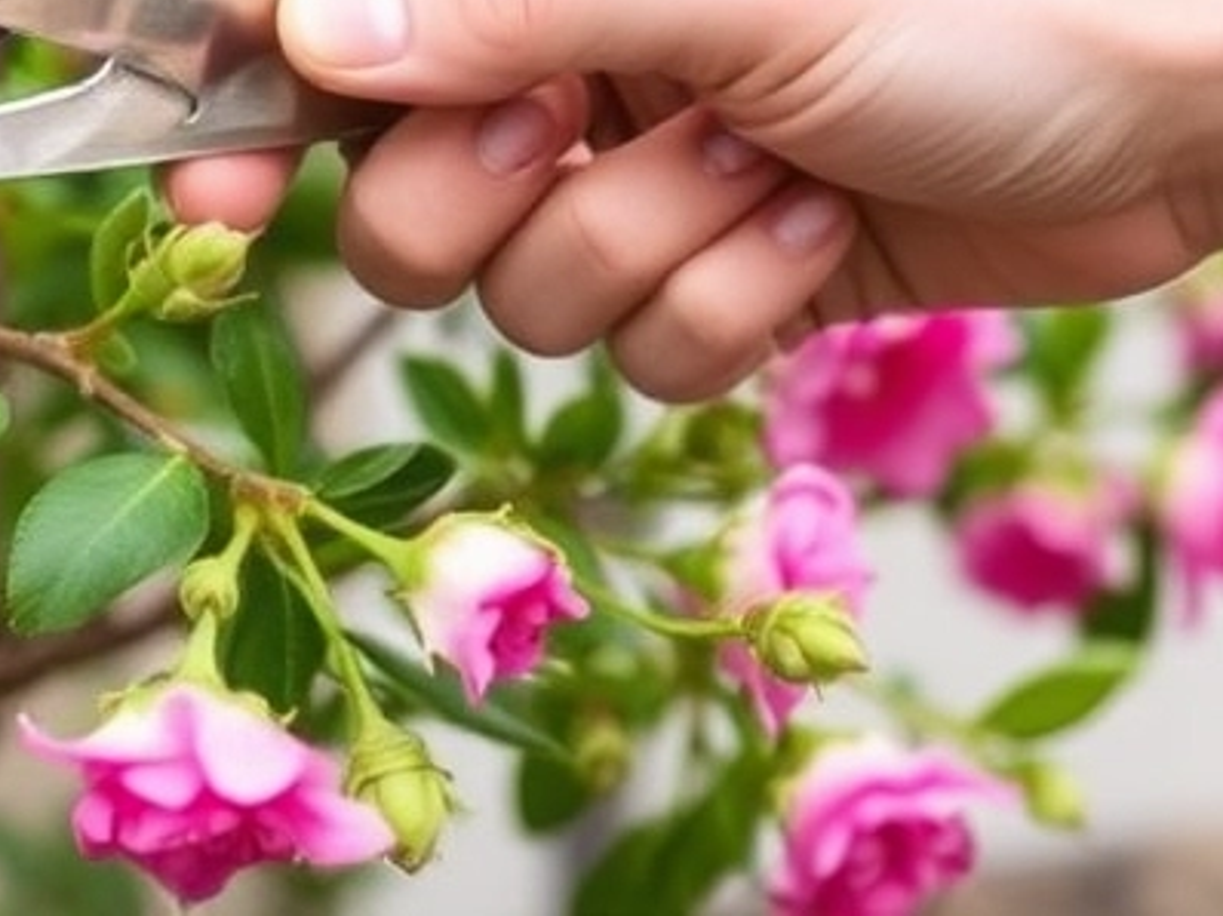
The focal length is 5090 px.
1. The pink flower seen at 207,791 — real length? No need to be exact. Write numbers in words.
Fifty-two millimetres.
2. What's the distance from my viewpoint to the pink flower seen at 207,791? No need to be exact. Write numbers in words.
Six hundred ninety-nine millimetres.
